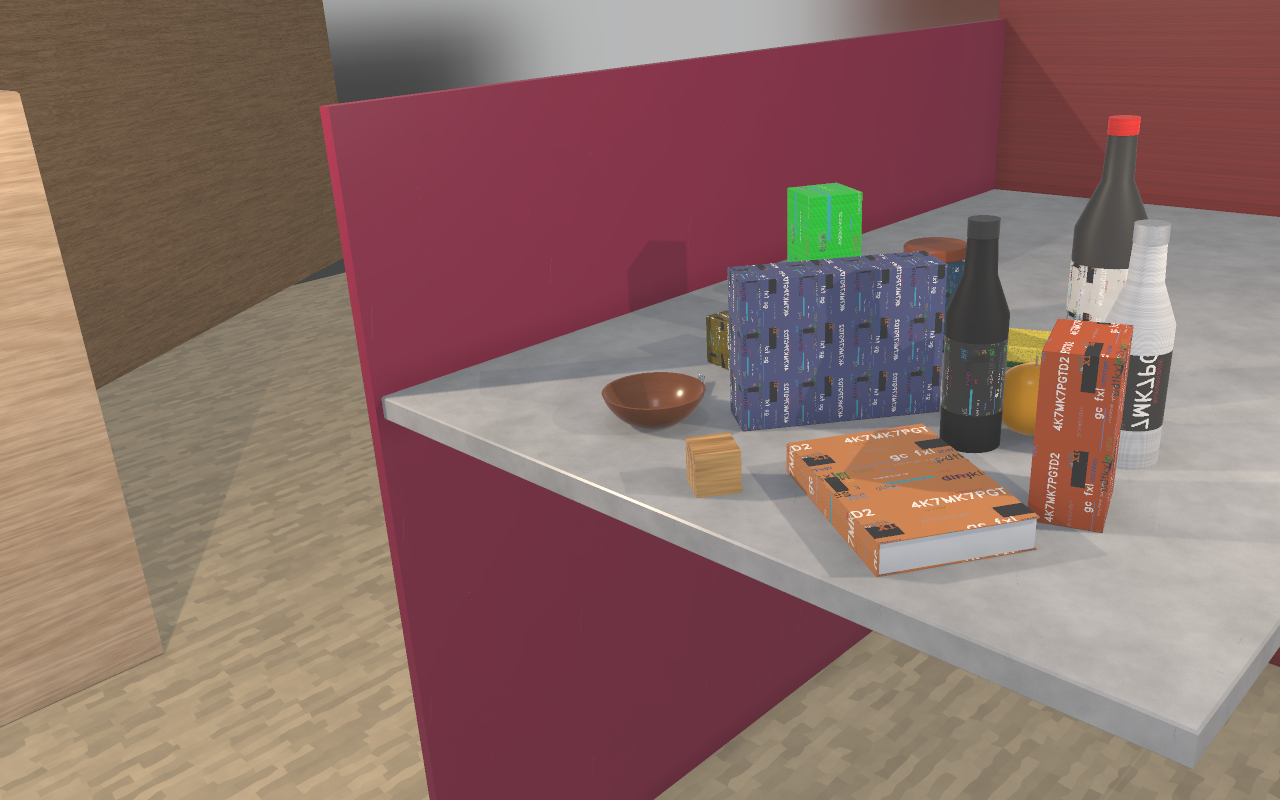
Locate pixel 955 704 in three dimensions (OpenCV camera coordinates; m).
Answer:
(0.626, 0.605, 2.103)

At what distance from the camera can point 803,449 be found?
1019mm

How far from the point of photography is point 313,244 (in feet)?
18.670

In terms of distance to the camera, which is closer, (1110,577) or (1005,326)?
(1110,577)

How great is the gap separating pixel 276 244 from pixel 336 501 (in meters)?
2.660

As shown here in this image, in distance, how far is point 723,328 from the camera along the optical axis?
1310 millimetres

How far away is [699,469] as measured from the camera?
0.992m

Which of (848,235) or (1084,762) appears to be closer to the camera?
(848,235)

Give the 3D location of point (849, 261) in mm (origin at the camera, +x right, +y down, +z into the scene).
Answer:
(224, -148, 1131)

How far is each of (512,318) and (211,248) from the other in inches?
152.78

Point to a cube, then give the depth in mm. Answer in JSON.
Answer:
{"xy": [713, 465], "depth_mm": 993}

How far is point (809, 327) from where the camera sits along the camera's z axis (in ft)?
3.639

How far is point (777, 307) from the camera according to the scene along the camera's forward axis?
1097 millimetres

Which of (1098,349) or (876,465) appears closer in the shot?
(1098,349)

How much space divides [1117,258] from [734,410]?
43.1 centimetres

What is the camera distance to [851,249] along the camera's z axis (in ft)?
4.349

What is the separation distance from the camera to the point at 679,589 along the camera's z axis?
1.817 metres

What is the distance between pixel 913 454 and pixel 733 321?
0.248 metres

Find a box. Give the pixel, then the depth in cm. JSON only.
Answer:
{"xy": [1079, 422], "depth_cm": 87.7}
